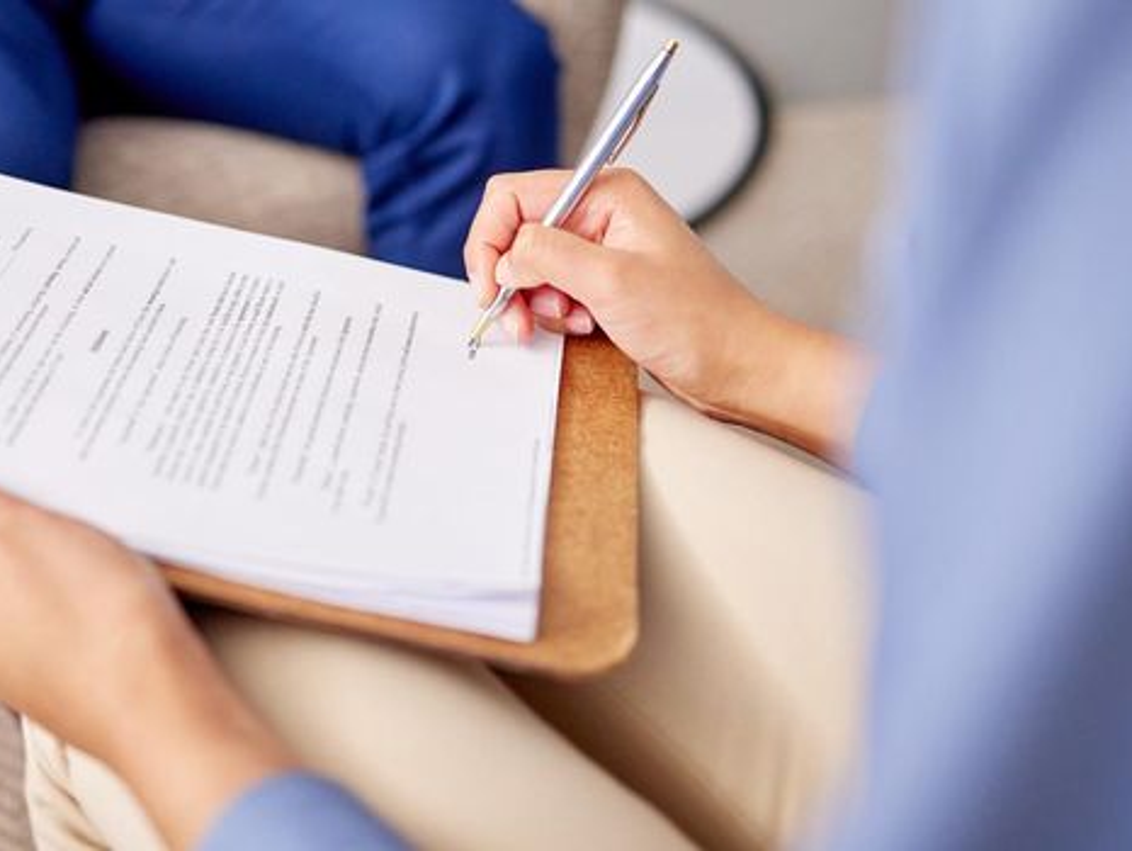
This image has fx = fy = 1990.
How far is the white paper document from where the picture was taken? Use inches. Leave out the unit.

23.9

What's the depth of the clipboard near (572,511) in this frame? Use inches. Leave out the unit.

23.8

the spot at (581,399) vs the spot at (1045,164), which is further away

spot at (581,399)

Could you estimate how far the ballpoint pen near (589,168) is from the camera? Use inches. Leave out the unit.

26.0

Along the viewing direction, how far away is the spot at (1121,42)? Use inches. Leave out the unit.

15.2

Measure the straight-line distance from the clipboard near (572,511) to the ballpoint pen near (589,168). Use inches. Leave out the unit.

4.9

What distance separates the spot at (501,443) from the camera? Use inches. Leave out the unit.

24.6

